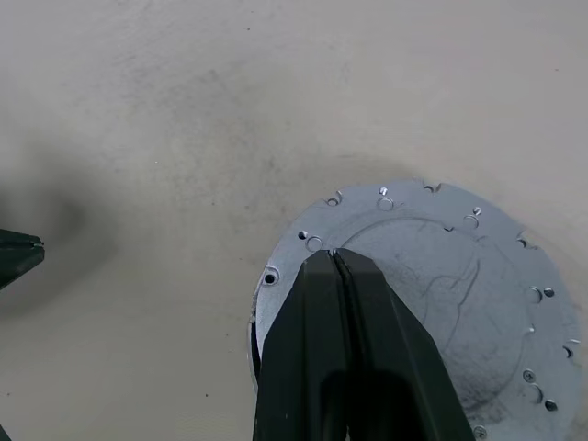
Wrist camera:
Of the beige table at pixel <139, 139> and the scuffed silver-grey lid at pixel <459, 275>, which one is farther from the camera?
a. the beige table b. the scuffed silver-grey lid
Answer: a
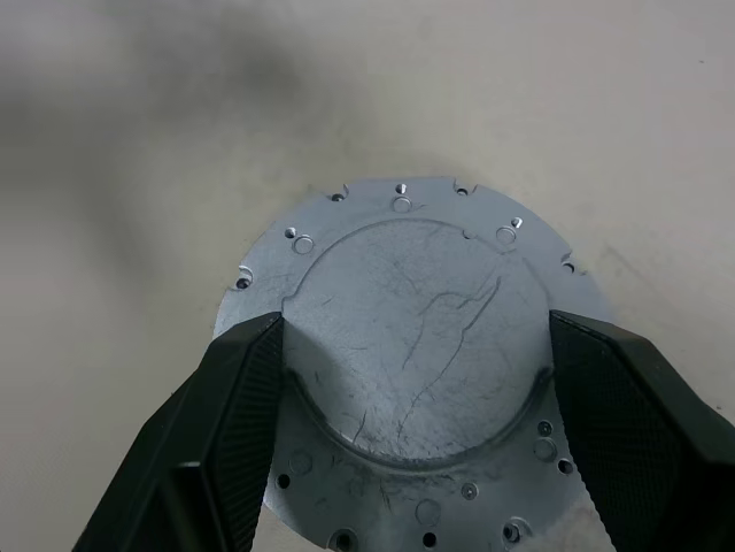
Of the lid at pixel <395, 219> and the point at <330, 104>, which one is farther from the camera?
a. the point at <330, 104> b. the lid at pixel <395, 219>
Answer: a
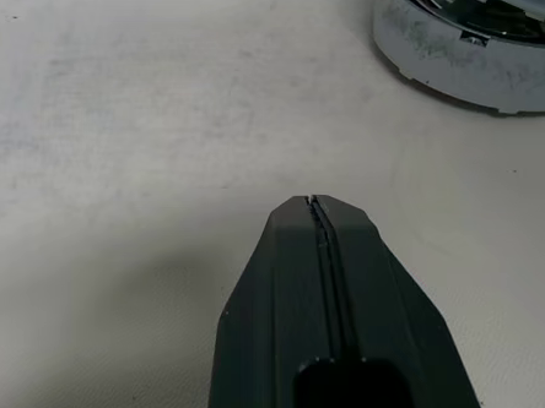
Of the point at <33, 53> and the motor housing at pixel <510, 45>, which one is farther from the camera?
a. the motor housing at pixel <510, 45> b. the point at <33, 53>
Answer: b
